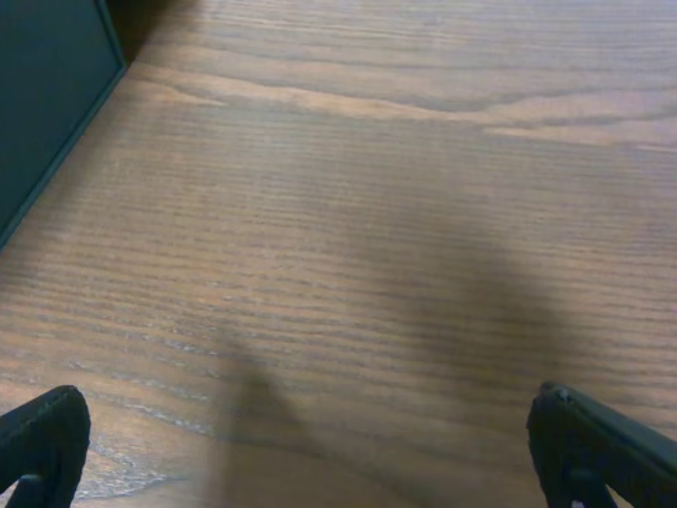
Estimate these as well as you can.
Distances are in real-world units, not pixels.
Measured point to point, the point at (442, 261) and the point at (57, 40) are 19 centimeters apart.
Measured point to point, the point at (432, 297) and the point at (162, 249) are 11 centimeters apart.
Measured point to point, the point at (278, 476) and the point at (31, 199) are 16 centimeters apart.
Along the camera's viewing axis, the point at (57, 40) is 19 centimeters out.
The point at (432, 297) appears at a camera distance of 19 centimeters.
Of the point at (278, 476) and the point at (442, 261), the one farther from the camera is the point at (442, 261).
